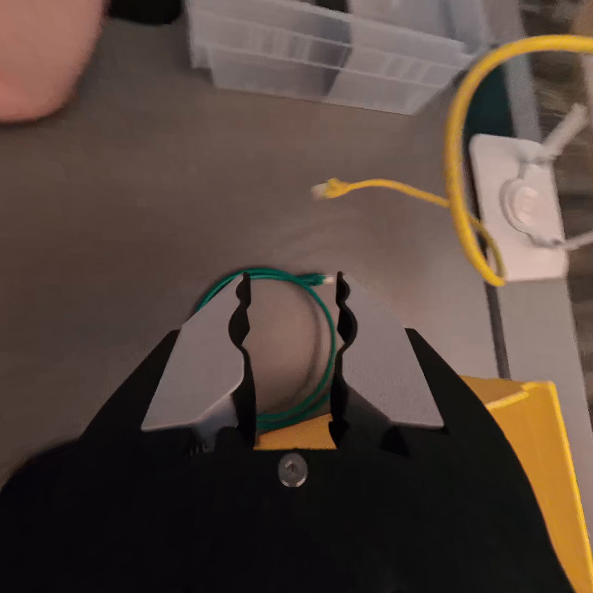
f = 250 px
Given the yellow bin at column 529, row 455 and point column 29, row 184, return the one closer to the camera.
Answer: point column 29, row 184
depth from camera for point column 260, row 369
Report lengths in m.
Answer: approximately 0.267 m
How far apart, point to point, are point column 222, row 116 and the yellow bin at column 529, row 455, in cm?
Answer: approximately 49.5 cm
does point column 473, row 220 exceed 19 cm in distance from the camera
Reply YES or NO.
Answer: YES
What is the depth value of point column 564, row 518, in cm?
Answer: approximately 24.2 cm
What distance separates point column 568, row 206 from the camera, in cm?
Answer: approximately 158.2 cm
